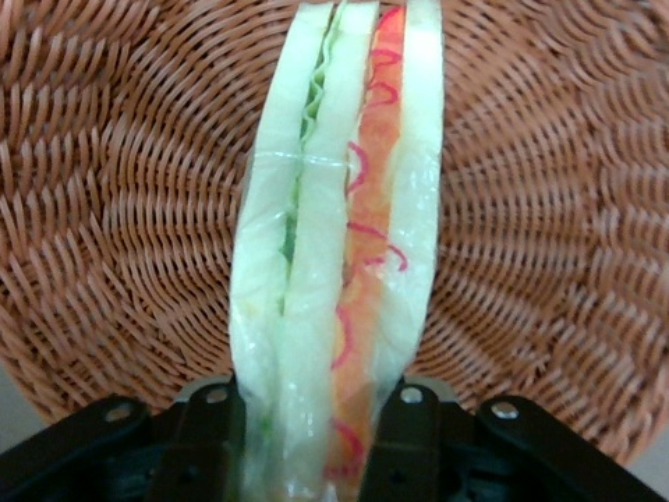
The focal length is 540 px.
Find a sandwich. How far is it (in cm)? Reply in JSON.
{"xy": [343, 258], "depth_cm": 13.5}
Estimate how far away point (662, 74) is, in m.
0.183
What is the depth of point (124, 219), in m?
0.243
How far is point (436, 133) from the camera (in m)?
0.149
